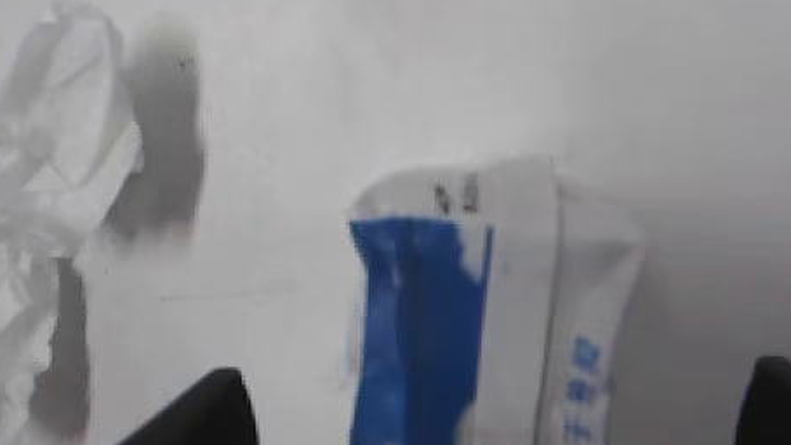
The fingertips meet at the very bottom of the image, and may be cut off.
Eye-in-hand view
left/right distance from the fingertips to the tissue @ x=40, y=166
a: 3.5 inches to the right b: 3.5 inches to the left
Answer: b: 3.5 inches to the left
How much more forward travel do the fingers need to be level with the tissue @ x=40, y=166?
a: 2.5 inches b: 1.2 inches
Answer: a: 2.5 inches
